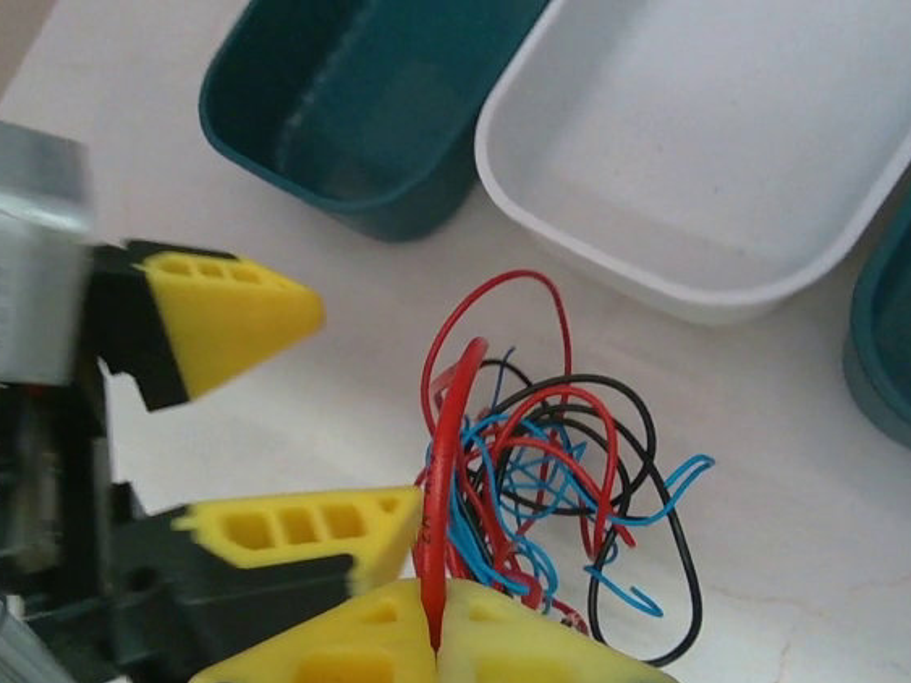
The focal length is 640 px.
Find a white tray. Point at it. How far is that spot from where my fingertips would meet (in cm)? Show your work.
Where the fingertips would meet: pixel (436, 615), depth ≈ 9.4 cm
White tray: pixel (701, 149), depth ≈ 31.6 cm
Forward = object depth - fingertip depth = 31.6 - 9.4 = 22.2 cm
Right of the fingertips ≈ 13.6 cm
Down from the fingertips ≈ -15.3 cm
Total distance = sqrt(forward^2 + right^2 + down^2) = sqrt(22.2^2 + 13.6^2 + (-15.3)^2) = 30.2 cm
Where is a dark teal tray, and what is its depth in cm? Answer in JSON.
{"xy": [345, 101], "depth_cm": 39.7}
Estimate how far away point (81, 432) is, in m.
0.176
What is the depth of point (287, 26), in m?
0.373
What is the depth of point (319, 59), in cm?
39.9
